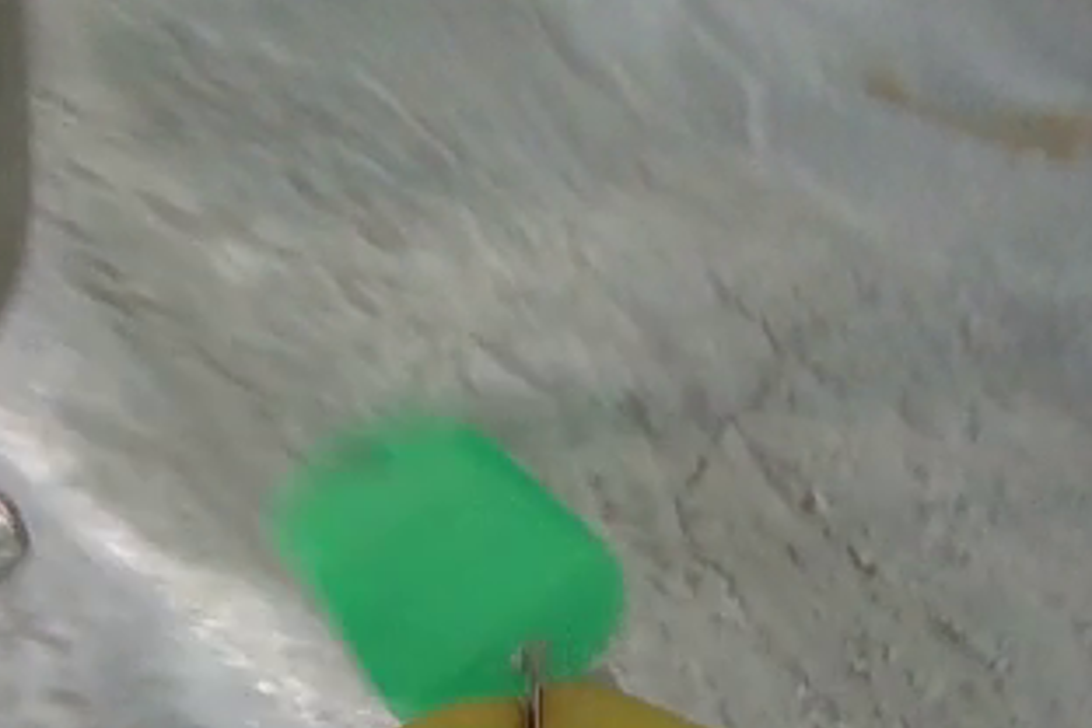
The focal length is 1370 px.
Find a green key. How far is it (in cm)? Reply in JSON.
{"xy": [446, 558], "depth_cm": 13.3}
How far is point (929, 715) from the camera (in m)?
0.136
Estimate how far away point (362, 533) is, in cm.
13.9
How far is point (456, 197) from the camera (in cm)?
14.3
